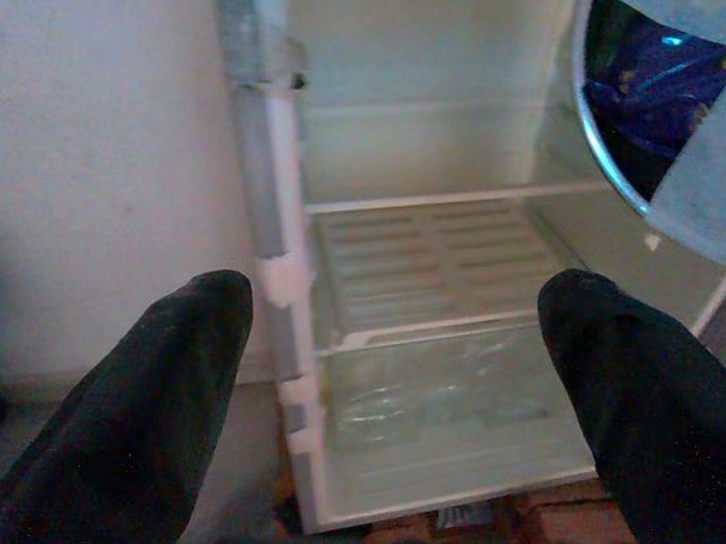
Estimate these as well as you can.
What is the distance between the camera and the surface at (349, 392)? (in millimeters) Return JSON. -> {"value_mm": 654}
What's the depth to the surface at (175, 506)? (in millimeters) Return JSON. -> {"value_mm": 68}
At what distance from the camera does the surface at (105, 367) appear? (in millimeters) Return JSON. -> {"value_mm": 65}
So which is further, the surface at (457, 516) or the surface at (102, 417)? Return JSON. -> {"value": "surface at (457, 516)"}
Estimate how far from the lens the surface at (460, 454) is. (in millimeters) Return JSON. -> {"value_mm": 670}
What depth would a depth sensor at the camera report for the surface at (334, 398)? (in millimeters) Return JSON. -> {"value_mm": 640}
